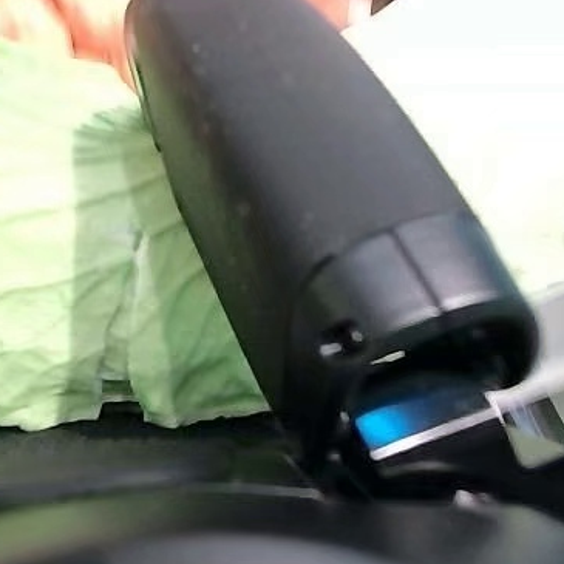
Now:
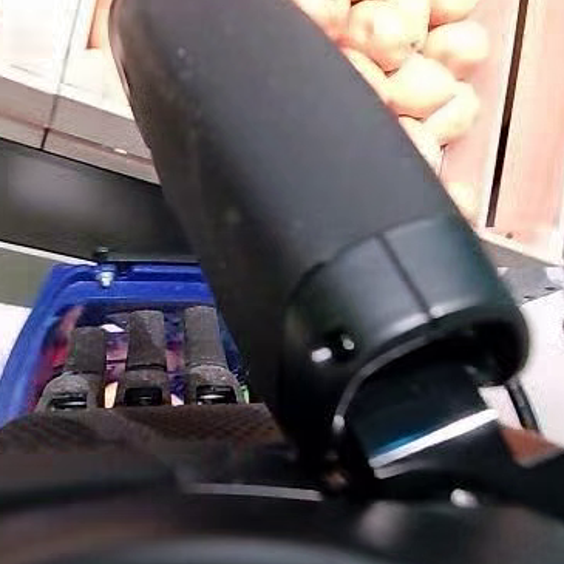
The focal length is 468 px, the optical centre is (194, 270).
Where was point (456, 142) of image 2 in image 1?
hidden
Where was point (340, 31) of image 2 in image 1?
hidden
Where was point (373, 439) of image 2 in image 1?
on the gripper
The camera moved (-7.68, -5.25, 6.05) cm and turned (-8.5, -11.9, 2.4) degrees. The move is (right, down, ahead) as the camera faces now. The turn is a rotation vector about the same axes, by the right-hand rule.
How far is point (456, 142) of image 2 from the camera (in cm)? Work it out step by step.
Match in image 1: hidden, so can't triangulate
Depth ~ 46.0 cm
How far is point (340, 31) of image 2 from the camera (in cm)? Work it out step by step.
Match in image 1: hidden, so can't triangulate
Depth ~ 38.8 cm
